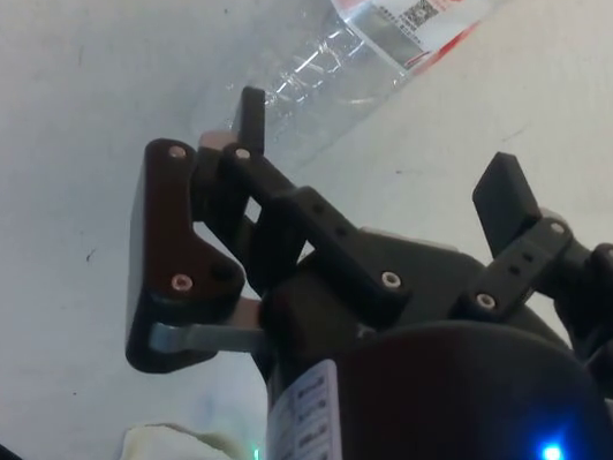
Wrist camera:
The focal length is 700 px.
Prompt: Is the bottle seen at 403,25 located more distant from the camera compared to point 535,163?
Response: no

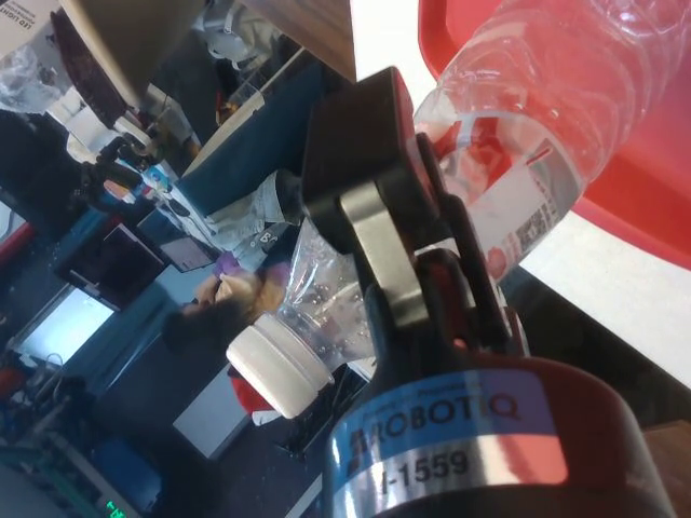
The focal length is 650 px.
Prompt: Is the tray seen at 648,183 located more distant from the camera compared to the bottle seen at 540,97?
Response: yes

